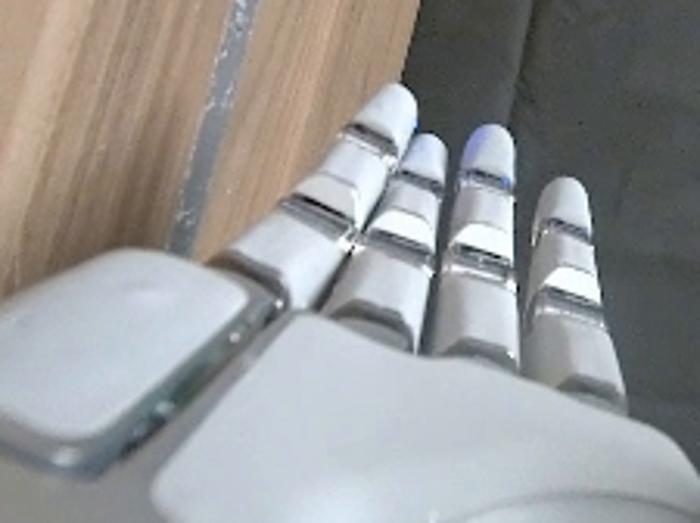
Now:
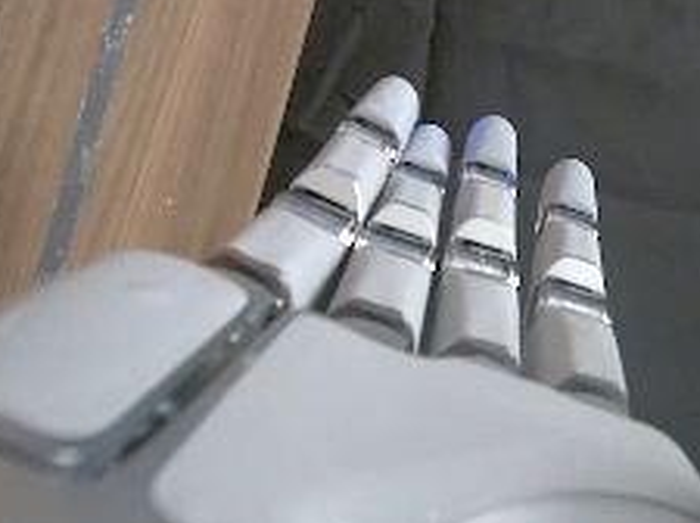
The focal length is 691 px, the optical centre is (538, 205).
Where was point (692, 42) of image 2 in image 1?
out of view
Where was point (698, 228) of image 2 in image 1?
out of view
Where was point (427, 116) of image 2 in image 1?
hidden
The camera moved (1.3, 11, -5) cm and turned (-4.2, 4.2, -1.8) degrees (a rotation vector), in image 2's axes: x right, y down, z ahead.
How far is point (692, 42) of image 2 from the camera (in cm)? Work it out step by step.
Same point in image 1: out of view, so can't triangulate
Depth by eye: about 58.3 cm
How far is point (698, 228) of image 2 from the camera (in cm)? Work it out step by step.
Same point in image 1: out of view, so can't triangulate
Depth by eye: about 59.3 cm
